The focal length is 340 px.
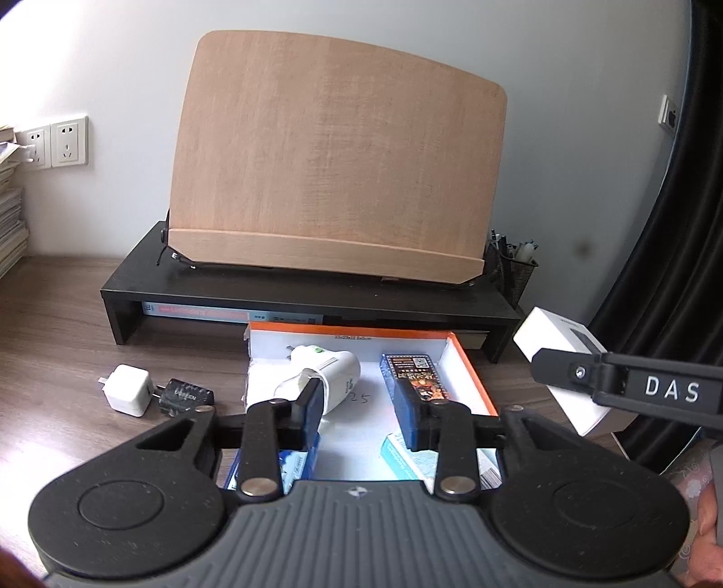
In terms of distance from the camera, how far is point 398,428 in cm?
31.2

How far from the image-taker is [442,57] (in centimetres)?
37.9

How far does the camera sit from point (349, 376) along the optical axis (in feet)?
1.007

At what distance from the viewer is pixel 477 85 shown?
334mm

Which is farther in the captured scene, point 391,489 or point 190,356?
point 190,356

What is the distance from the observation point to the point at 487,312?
385 millimetres

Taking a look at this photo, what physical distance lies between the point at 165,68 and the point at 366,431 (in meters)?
0.536

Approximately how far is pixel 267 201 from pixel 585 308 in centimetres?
77.7

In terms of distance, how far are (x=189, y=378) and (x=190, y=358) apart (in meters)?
0.028

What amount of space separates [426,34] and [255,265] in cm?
40.4

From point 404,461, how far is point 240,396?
16.7 centimetres

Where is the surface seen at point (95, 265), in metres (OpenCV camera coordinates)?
(-0.439, -0.072, 0.432)

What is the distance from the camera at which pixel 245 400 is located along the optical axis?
1.001 ft

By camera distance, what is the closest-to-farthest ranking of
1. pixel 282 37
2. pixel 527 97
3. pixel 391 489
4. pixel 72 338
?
pixel 391 489 → pixel 282 37 → pixel 72 338 → pixel 527 97

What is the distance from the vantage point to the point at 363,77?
31.2 cm

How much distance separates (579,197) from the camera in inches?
21.15

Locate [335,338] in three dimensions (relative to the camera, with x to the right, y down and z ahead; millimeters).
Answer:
(-25, 31, 354)

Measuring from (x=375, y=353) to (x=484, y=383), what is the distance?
0.144 m

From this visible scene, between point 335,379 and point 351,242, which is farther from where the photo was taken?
point 351,242

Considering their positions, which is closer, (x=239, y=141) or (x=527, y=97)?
(x=239, y=141)

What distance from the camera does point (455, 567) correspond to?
0.039 metres

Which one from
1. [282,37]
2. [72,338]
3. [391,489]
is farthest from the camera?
[72,338]

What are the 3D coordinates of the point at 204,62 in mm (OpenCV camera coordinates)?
(-171, -274, 271)
